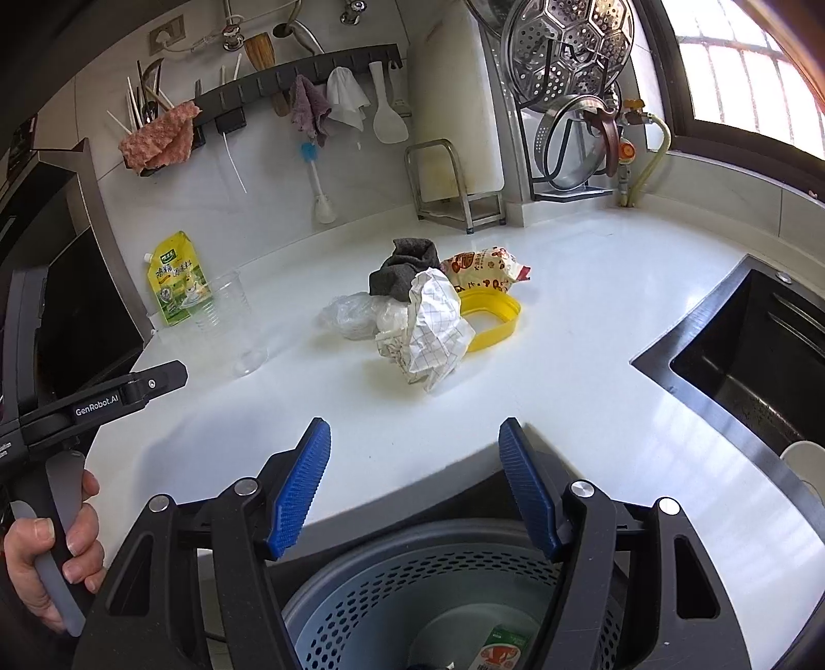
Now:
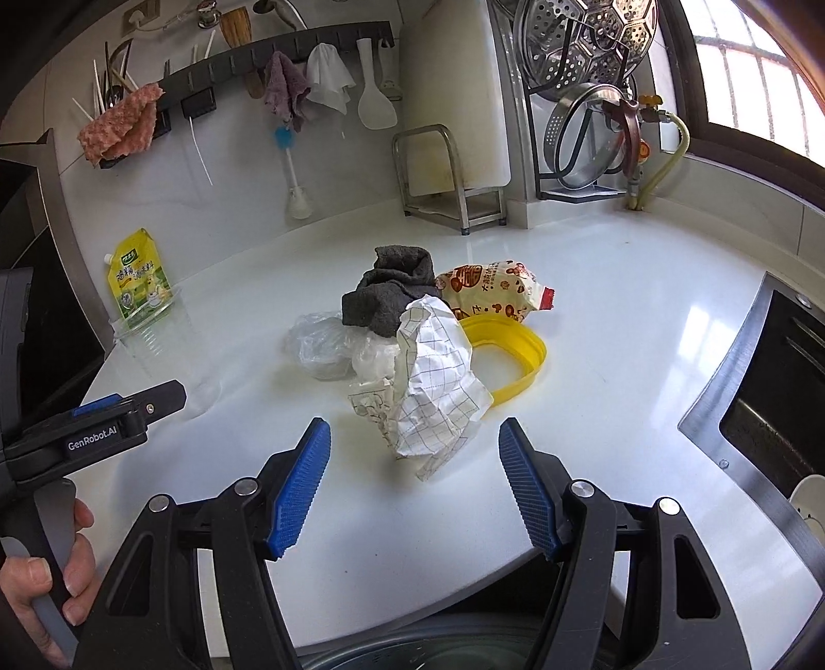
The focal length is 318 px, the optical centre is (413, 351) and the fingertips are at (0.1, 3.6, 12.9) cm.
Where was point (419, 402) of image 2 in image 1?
[424, 331]
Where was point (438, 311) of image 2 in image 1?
[437, 277]
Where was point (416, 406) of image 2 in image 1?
[421, 334]
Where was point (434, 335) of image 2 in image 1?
[434, 291]
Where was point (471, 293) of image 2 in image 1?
[467, 273]
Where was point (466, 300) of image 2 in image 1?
[463, 278]
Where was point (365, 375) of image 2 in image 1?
[386, 329]
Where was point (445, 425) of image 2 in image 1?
[442, 351]
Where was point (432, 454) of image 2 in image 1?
[434, 369]
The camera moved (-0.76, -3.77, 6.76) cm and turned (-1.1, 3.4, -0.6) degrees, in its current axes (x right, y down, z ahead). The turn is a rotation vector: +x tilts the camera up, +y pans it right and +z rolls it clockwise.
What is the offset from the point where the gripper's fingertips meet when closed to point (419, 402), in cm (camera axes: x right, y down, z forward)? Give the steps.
In image 1: (424, 331)
Lens distortion: small
Corrected for the turn = (424, 331) rotated by (1.1, -3.4, 0.6) degrees = (405, 325)
Parallax in y = 325 - 402 = -77 px
Pixels from centre = 325 - 351 = -26 px
Depth = (focal length * move down - pixels from centre * move ahead) / parallax = (318 * (-3.77) - (-26) * 6.76) / (-77) = (-1198.86 - (-175.76)) / (-77) = -1023.1 / (-77) = 13.3 cm
Right of the camera = (x - centre x) * depth / focal length = (419 - 413) * 13.3 / 318 = 0.3 cm
Down from the camera = (y - centre y) * depth / focal length = (402 - 351) * 13.3 / 318 = 2.1 cm
Offset = (right, down, depth) - fingertips = (0.3, 2.1, 13.3) - (0.1, 3.6, 12.9) = (0.2, -1.5, 0.4) cm
Between the fingers? maybe
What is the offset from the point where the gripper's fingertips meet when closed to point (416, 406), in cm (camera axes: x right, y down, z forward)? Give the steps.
In image 1: (421, 334)
Lens distortion: small
Corrected for the turn = (421, 334) rotated by (1.1, -3.4, 0.6) degrees = (402, 328)
Parallax in y = 328 - 406 = -78 px
Pixels from centre = 328 - 351 = -23 px
Depth = (focal length * move down - pixels from centre * move ahead) / parallax = (318 * (-3.77) - (-23) * 6.76) / (-78) = (-1198.86 - (-155.48)) / (-78) = -1043.38 / (-78) = 13.4 cm
Right of the camera = (x - centre x) * depth / focal length = (416 - 413) * 13.4 / 318 = 0.1 cm
Down from the camera = (y - centre y) * depth / focal length = (406 - 351) * 13.4 / 318 = 2.3 cm
Offset = (right, down, depth) - fingertips = (0.1, 2.3, 13.4) - (0.1, 3.6, 12.9) = (0.0, -1.3, 0.5) cm
Between the fingers? maybe
